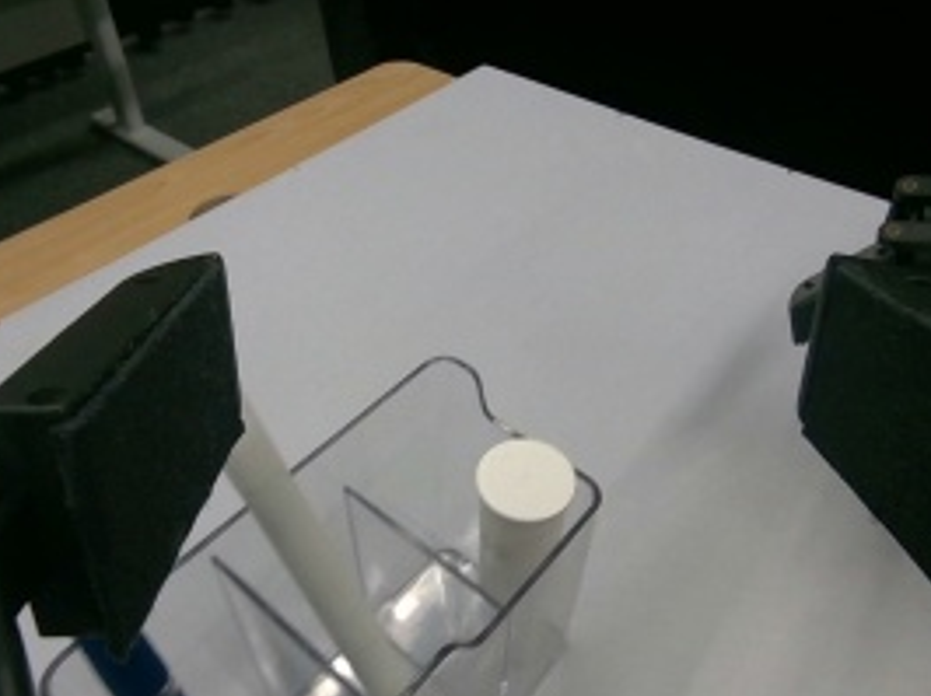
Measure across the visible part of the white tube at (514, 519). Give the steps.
Physical size ≈ 2.1 cm
Edge pixels: (481, 519), (561, 519)
Size in pixels = 561 − 481 = 80 px
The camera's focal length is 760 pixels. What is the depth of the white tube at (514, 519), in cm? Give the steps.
Distance from the camera = focal length × physical size / size in pixels = 760 × 2.1 / 80 = 19.9 cm
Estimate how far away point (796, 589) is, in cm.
28.0
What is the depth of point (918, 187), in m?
0.272
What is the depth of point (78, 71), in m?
2.087
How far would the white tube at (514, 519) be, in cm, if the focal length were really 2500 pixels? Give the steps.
Distance from the camera = focal length × physical size / size in pixels = 2500 × 2.1 / 80 = 65.6 cm
